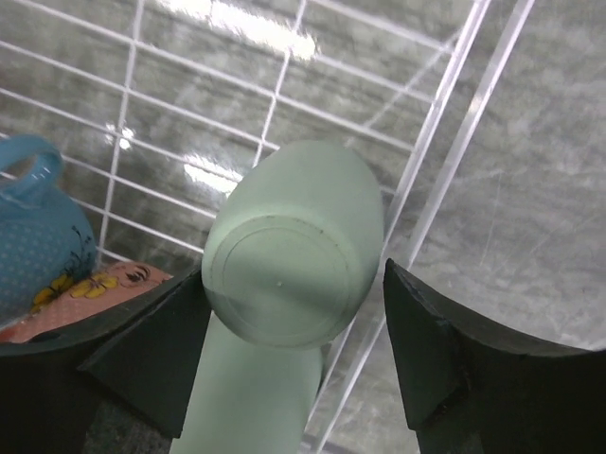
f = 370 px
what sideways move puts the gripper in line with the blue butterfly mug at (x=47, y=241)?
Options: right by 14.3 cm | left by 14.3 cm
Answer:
left by 14.3 cm
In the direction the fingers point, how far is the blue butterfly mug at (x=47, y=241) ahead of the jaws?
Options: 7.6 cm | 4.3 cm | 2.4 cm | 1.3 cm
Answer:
4.3 cm
